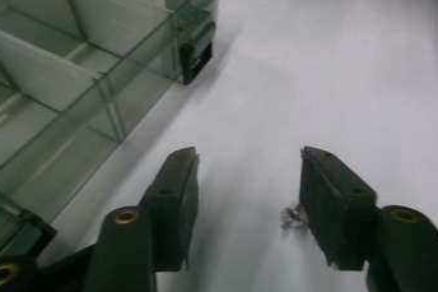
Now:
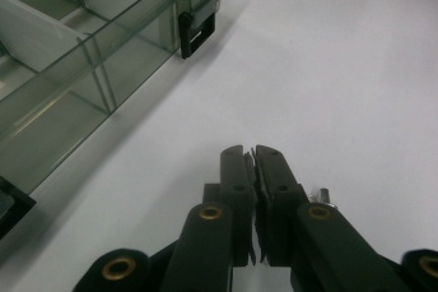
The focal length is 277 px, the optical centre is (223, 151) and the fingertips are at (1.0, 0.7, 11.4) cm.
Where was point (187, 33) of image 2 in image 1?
[188, 62]
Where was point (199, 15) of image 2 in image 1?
[198, 46]
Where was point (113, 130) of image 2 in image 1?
[124, 157]
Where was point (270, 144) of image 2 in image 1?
[273, 161]
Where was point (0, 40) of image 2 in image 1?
[13, 79]
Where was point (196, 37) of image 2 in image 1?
[196, 64]
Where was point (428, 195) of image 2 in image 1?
[424, 200]
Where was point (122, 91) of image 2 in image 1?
[130, 119]
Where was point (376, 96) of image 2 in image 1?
[367, 106]
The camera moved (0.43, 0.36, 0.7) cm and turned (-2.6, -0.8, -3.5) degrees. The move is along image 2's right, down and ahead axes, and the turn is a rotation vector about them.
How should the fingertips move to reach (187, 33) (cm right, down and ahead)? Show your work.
Match in image 1: (188, 62)
Lens distortion: small
Without the rotation = (188, 62) rotated by (2.6, 0.8, 3.5) degrees = (197, 46)
Disparity in y = 46 - 33 = 13 px
Pixels from centre = 46 - 151 = -105 px
Depth = (focal length * move down - pixels from centre * move ahead) / disparity = (277 * 0.36 - (-105) * 0.7) / 13 = (99.72 - (-73.5)) / 13 = 173.22 / 13 = 13.3 cm
Right of the camera = (x - centre x) * depth / focal length = (187 - 223) * 13.3 / 277 = -1.7 cm
Down from the camera = (y - centre y) * depth / focal length = (33 - 151) * 13.3 / 277 = -5.7 cm
From the fingertips = (right, down, depth) - fingertips = (-1.7, -5.7, 13.3) - (1.0, 0.7, 11.4) = (-2.7, -6.4, 1.9) cm
Between the fingers? no
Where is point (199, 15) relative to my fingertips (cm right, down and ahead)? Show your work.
Match in image 1: (198, 46)
Lens distortion: small
Without the rotation = (198, 46) rotated by (2.6, 0.8, 3.5) degrees = (208, 30)
Disparity in y = 30 - 15 = 15 px
Pixels from centre = 30 - 151 = -121 px
Depth = (focal length * move down - pixels from centre * move ahead) / disparity = (277 * 0.36 - (-121) * 0.7) / 15 = (99.72 - (-84.7)) / 15 = 184.42 / 15 = 12.3 cm
Right of the camera = (x - centre x) * depth / focal length = (199 - 223) * 12.3 / 277 = -1.1 cm
Down from the camera = (y - centre y) * depth / focal length = (15 - 151) * 12.3 / 277 = -6.0 cm
From the fingertips = (right, down, depth) - fingertips = (-1.1, -6.0, 12.3) - (1.0, 0.7, 11.4) = (-2.1, -6.7, 0.9) cm
Between the fingers? no
